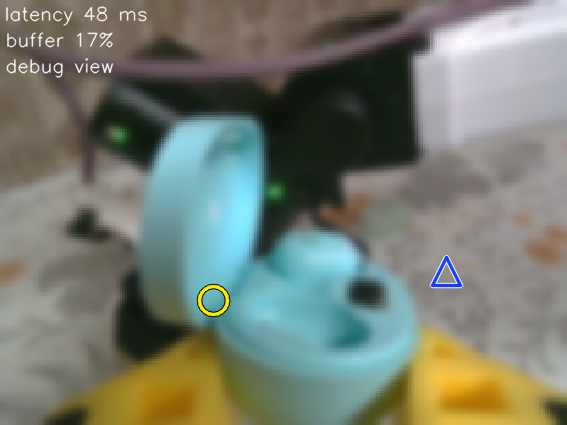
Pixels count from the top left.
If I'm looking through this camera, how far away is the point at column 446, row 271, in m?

0.423

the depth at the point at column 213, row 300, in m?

0.089

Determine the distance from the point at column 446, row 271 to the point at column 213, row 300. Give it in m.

0.380

